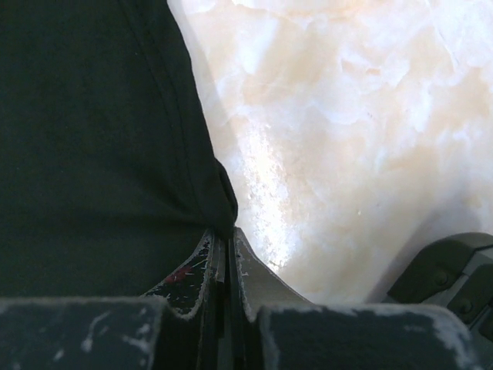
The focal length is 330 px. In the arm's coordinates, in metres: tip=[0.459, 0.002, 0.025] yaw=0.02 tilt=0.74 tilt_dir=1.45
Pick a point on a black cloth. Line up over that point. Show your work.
Black cloth: at (70, 190)
Where the gripper would land: (224, 229)
Gap right in the image ≈ -0.067 m
Gap up in the image ≈ 0.019 m
Image right, in the arm's axes = (cos(yaw), sin(yaw)) = (cos(0.02), sin(0.02)) = (1.000, 0.020)
Image up, in the arm's axes = (-sin(yaw), cos(yaw)) = (-0.020, 1.000)
Move = gap right × image right + gap up × image up = -0.067 × (1.000, 0.020) + 0.019 × (-0.020, 1.000) = (-0.067, 0.018) m
Goal = tip + move = (0.459, 0.002) + (-0.067, 0.018) = (0.392, 0.020) m
Distance to move = √((-0.067)² + 0.018²) = 0.069 m
Lined up before moving (within 0.02 m)? 0.069 ≥ 0.02, so no
